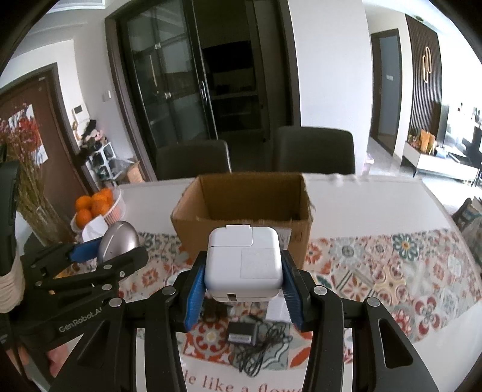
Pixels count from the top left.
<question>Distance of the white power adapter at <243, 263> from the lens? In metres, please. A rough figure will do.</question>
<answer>Approx. 0.10 m</answer>
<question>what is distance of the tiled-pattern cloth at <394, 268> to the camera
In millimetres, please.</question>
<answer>Approx. 306 mm</answer>
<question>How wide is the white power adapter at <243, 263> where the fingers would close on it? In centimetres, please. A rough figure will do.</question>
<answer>Approx. 4 cm</answer>
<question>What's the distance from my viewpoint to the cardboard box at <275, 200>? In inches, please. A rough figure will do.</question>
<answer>Approx. 16 in</answer>
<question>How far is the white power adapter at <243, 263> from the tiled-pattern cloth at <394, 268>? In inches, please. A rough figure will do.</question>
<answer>Approx. 16 in</answer>
